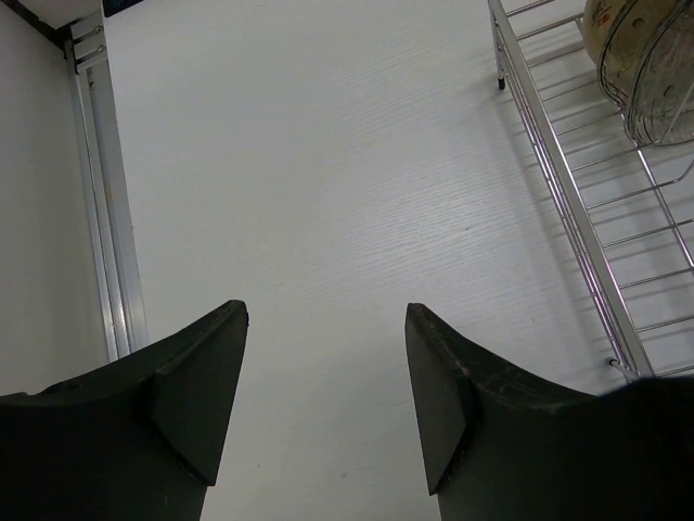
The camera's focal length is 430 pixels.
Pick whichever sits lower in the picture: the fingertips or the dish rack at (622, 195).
the fingertips
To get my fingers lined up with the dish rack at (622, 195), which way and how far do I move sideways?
right: 0.219 m
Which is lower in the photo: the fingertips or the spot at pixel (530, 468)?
the spot at pixel (530, 468)
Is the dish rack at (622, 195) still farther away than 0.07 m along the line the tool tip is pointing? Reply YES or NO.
YES
